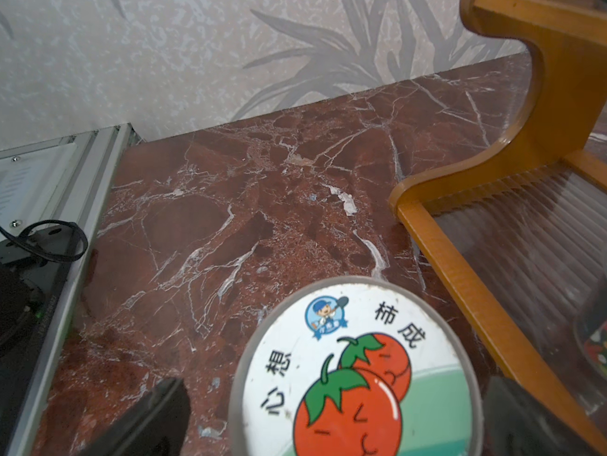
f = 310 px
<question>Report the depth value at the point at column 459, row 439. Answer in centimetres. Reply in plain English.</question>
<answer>Around 9.2 centimetres.</answer>
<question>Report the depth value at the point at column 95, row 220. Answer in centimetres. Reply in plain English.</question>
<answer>Around 33.8 centimetres.</answer>
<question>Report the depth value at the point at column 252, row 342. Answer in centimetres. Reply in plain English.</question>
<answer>Around 12.5 centimetres.</answer>
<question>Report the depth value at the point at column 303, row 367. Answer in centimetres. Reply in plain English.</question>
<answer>Around 11.4 centimetres.</answer>
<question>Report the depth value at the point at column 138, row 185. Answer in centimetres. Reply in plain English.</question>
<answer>Around 37.2 centimetres.</answer>
